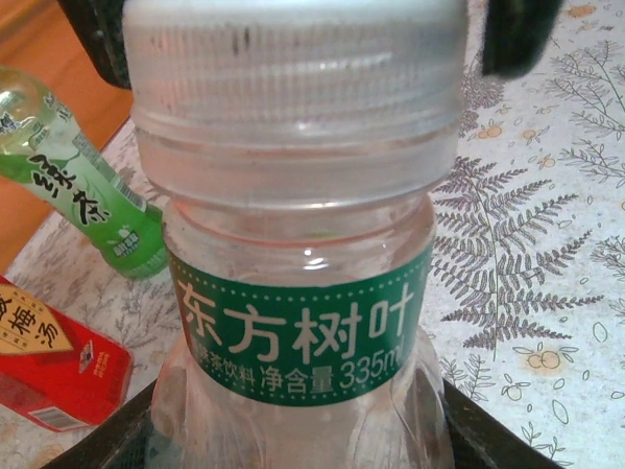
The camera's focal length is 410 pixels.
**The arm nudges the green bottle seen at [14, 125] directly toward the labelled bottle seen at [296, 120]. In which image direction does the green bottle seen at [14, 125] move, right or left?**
Right.

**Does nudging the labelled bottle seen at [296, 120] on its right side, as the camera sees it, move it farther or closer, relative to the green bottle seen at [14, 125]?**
Closer.

